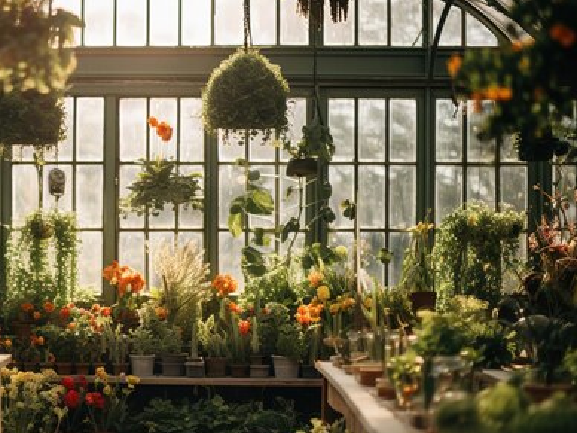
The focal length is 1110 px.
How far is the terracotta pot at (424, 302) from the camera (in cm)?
740.6
